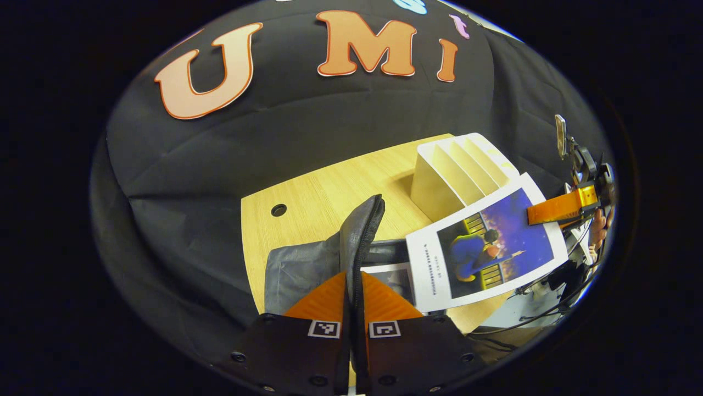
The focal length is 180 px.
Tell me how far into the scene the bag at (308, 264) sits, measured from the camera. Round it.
16 inches
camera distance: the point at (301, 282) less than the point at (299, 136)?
Yep
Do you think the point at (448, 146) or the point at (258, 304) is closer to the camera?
The point at (258, 304)
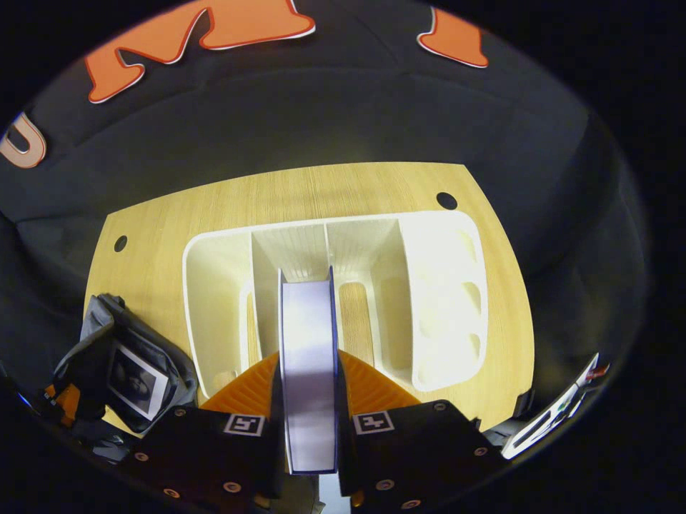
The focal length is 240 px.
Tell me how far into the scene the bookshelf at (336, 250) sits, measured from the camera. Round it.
12 inches
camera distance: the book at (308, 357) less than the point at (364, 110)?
Yep
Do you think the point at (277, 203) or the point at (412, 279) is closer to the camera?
The point at (412, 279)
